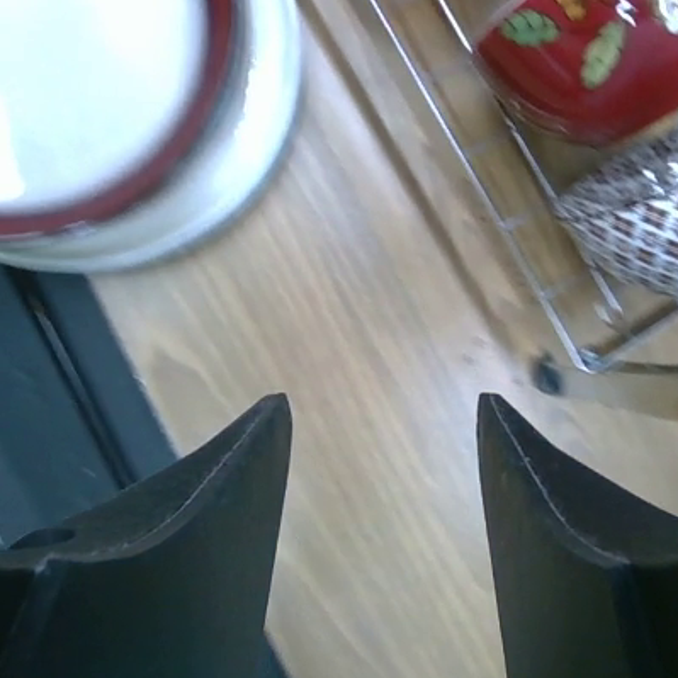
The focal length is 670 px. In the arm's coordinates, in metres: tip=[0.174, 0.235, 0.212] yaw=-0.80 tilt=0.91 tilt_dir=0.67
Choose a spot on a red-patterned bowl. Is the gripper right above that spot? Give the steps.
Red-patterned bowl: at (632, 29)
Going straight down, the gripper lands at: (345, 375)
Gap right in the image ≈ 0.091 m
Gap up in the image ≈ 0.121 m
Image right, in the arm's axes = (cos(yaw), sin(yaw)) = (cos(-0.80), sin(-0.80)) = (0.697, -0.717)
Image up, in the arm's axes = (-sin(yaw), cos(yaw)) = (0.717, 0.697)
Move = gap right × image right + gap up × image up = 0.091 × (0.697, -0.717) + 0.121 × (0.717, 0.697) = (0.150, 0.019) m
New position = tip + move = (0.174, 0.235) + (0.150, 0.019) = (0.324, 0.254) m
Length of the move = √(0.150² + 0.019²) = 0.151 m
Lined up (within 0.02 m)? 0.151 ≥ 0.02, so no
